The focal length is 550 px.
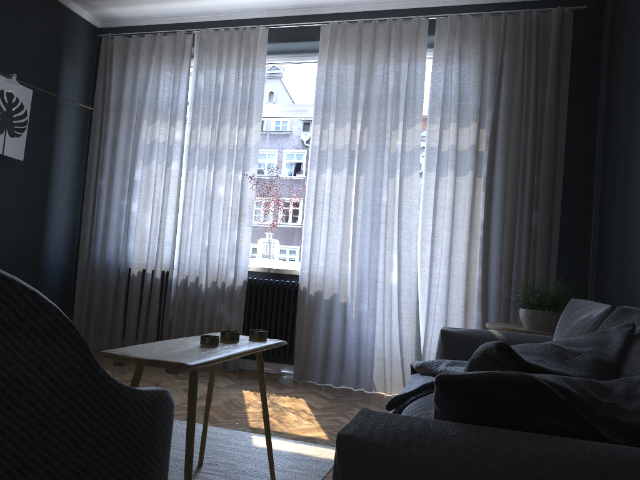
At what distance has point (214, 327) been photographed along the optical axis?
14.4ft

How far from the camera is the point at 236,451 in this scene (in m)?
2.46

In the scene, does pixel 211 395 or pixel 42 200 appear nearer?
pixel 211 395

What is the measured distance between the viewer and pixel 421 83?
411 cm

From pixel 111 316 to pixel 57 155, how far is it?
1475 millimetres

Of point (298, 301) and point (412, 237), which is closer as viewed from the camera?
point (412, 237)

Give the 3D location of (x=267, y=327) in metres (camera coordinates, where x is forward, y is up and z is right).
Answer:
(4.34, -0.61, -0.41)

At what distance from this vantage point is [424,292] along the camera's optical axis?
13.1 ft

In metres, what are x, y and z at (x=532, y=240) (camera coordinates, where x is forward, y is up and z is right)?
(3.81, 0.05, 1.46)

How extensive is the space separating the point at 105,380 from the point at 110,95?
4.56 metres

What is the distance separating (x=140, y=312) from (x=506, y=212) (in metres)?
3.01

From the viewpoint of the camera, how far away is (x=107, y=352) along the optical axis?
1.58m

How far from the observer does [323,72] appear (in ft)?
14.2

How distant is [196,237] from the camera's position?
14.8 ft

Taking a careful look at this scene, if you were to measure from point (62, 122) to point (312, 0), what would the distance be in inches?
94.0

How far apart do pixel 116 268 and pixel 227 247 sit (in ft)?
3.49

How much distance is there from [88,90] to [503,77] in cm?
364

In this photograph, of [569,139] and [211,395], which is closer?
[211,395]

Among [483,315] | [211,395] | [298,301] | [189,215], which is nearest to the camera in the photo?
[211,395]

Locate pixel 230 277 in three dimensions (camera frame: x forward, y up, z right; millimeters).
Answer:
(4411, -225, -709)

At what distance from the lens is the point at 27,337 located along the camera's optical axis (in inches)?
32.7

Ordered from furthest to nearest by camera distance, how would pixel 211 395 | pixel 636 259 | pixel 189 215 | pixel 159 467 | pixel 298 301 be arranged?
pixel 189 215 → pixel 298 301 → pixel 636 259 → pixel 211 395 → pixel 159 467

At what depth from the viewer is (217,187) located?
4.48 m
